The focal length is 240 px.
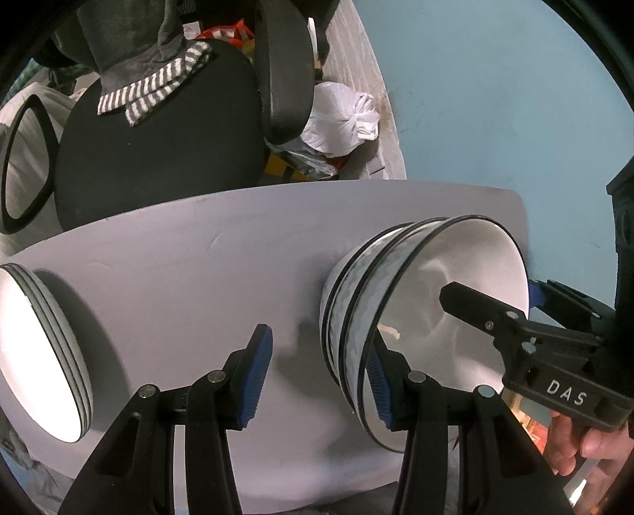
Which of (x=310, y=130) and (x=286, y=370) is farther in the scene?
(x=310, y=130)

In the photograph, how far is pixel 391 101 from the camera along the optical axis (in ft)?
1.46

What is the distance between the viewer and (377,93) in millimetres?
479

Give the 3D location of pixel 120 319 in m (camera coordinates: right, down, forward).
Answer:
(-0.149, 0.039, 0.137)

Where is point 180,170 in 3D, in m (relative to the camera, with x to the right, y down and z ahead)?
(-0.218, -0.155, 0.324)

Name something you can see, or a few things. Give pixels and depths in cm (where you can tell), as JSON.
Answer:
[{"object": "blue wall", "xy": [495, 99]}, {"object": "grey table", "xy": [178, 277], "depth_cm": 14.7}, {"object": "white plastic bag", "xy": [341, 119], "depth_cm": 47.3}, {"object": "black office chair", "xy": [159, 151], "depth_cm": 30.9}]

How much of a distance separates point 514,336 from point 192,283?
18.6 centimetres

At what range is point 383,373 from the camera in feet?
0.27

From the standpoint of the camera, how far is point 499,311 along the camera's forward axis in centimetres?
9.2

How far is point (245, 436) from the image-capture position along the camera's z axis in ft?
0.56

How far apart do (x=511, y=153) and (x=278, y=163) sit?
0.56 metres

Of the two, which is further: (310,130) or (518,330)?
(310,130)

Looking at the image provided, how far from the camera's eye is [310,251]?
6.53 inches

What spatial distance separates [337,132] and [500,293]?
0.51 m

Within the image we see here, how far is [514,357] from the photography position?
6.9cm

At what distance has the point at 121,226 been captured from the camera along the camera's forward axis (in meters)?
0.13

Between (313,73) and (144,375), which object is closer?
(144,375)

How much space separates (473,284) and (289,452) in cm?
21.3
